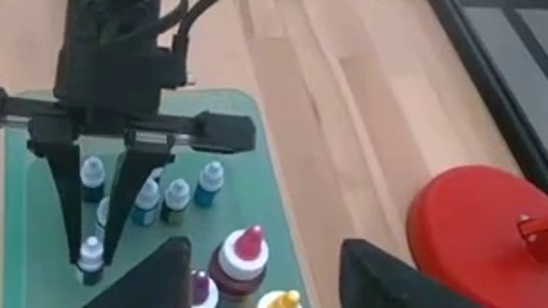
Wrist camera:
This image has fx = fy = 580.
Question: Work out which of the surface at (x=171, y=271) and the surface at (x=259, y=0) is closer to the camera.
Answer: The surface at (x=171, y=271) is nearer.

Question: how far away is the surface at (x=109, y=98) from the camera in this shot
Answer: 31.9 cm.

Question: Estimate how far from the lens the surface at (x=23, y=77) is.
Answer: The surface at (x=23, y=77) sits about 48.8 cm away.

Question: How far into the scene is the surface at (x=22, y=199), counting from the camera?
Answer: Close to 41.9 cm.

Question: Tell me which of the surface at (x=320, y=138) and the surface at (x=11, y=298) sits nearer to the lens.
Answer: The surface at (x=11, y=298) is nearer.

